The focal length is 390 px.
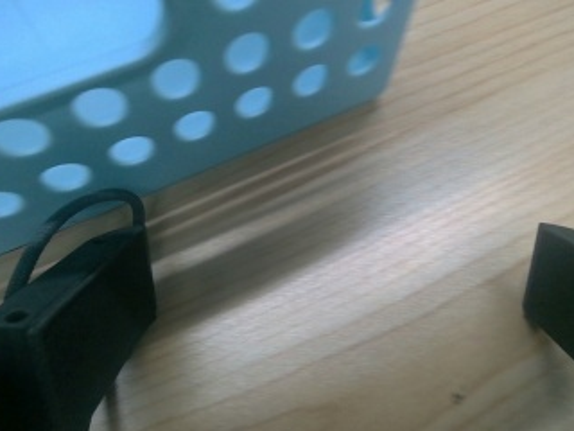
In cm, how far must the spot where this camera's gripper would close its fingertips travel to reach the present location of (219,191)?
3.6

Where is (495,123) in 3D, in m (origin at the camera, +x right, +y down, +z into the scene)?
(0.068, -0.030, 0.125)

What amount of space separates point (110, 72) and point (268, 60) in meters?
0.032

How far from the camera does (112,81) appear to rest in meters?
0.072

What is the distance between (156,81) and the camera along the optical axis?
7.7cm

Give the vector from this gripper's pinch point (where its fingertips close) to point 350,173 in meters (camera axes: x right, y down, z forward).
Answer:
(0.006, -0.020, 0.004)

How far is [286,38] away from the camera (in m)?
0.081

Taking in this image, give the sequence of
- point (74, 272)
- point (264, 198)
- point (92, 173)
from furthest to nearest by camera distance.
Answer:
1. point (264, 198)
2. point (92, 173)
3. point (74, 272)

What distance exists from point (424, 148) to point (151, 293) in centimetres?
8.9

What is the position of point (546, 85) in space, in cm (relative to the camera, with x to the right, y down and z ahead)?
(9.0, -4.5, 13.1)

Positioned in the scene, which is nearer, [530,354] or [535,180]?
[530,354]

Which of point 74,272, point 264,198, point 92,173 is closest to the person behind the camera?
point 74,272

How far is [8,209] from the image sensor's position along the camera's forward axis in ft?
0.294

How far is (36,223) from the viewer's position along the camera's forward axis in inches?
3.91

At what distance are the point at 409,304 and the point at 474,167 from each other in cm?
4.9

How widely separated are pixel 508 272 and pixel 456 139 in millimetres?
44

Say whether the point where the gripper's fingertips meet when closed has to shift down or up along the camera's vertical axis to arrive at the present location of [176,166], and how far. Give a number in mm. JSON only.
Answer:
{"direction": "up", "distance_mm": 21}

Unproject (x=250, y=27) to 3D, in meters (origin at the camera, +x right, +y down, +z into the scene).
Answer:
(-0.007, -0.036, 0.075)

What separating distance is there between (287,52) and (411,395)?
0.279 feet

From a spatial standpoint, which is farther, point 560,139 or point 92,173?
point 560,139

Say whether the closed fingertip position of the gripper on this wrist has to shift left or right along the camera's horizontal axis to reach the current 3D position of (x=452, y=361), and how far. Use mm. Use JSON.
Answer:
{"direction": "right", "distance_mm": 29}

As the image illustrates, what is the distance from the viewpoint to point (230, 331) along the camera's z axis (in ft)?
0.325

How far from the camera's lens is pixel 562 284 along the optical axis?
0.076 meters

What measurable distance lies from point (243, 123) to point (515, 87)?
0.097 m

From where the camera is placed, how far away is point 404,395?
9.3 cm

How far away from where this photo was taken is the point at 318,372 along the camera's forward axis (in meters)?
0.095

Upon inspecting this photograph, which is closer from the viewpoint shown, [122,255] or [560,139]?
[122,255]
